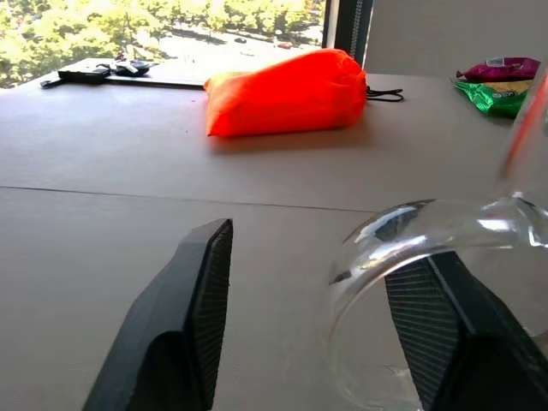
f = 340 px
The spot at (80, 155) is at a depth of 0.29 meters.
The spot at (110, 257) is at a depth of 0.18 meters.
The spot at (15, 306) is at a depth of 0.15 meters.
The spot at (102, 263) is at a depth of 0.18 meters.
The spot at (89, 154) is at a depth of 0.29 meters.
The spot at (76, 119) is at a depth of 0.36 meters.
